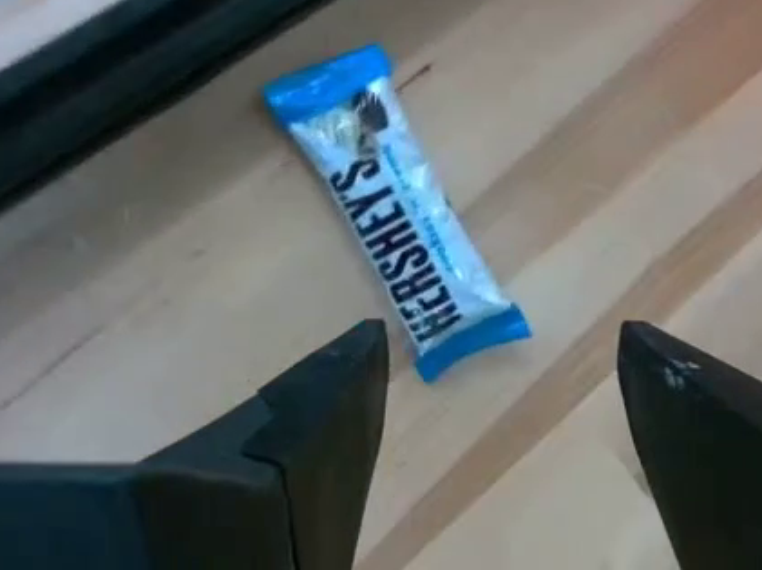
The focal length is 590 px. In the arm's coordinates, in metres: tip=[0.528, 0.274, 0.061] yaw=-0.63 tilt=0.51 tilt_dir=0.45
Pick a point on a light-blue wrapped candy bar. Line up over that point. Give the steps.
Light-blue wrapped candy bar: pixel (399, 263)
Where the gripper would land: (446, 337)
Error right in the picture ≈ -0.013 m
Error up in the picture ≈ 0.020 m
Picture right, in the arm's axes = (cos(yaw), sin(yaw)) = (cos(-0.63), sin(-0.63)) = (0.808, -0.589)
Picture up, in the arm's axes = (-sin(yaw), cos(yaw)) = (0.589, 0.808)
Move = error right · picture right + error up · picture up = -0.013 · (0.808, -0.589) + 0.020 · (0.589, 0.808) = (0.001, 0.024) m
Goal = tip + move = (0.528, 0.274) + (0.001, 0.024) = (0.529, 0.298) m
Length of the move = √(0.001² + 0.024²) = 0.024 m
Lined up before moving (within 0.02 m)? 0.024 ≥ 0.02, so no
